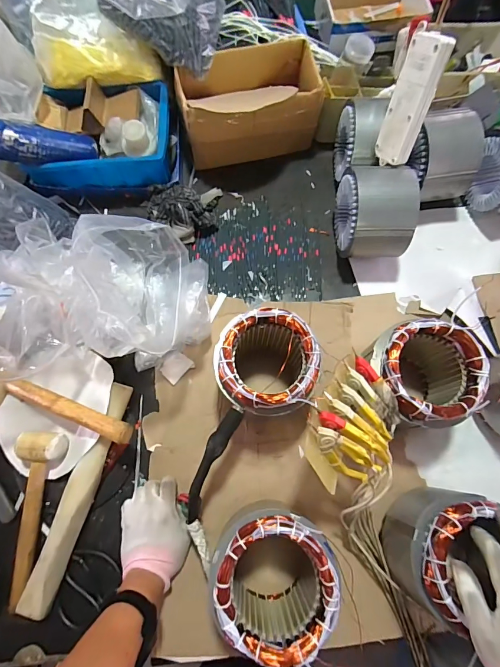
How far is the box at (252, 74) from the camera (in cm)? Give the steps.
Opposite edges: (182, 116), (324, 90)
Actual span ≈ 30.5 cm
Span in pixels = √((324 - 182)² + (116 - 90)²) = 144 px
Focal length ≈ 350 px
Distance = focal length · actual span / span in pixels = 350 · 30.5 / 144 = 74.1 cm
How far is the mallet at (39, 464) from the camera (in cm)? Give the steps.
Opposite edges: (21, 435), (14, 612)
Actual span ≈ 26.7 cm
Span in pixels = √((21 - 14)² + (612 - 435)²) = 177 px
Distance = focal length · actual span / span in pixels = 350 · 26.7 / 177 = 52.8 cm
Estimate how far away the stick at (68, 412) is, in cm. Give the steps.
Opposite edges: (5, 383), (130, 440)
Actual span ≈ 21.4 cm
Span in pixels = √((130 - 5)² + (440 - 383)²) = 137 px
Distance = focal length · actual span / span in pixels = 350 · 21.4 / 137 = 54.7 cm
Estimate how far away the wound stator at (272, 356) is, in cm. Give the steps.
Opposite edges: (266, 307), (266, 416)
Actual span ≈ 16.9 cm
Span in pixels = 416 - 307 = 109 px
Distance = focal length · actual span / span in pixels = 350 · 16.9 / 109 = 54.3 cm
